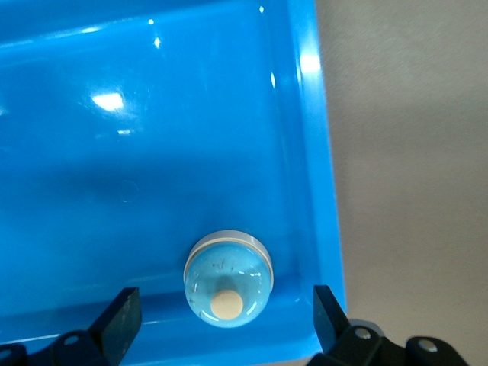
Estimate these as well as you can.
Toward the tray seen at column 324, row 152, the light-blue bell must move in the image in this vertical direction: up.
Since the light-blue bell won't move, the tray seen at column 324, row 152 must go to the left in the image to meet it.
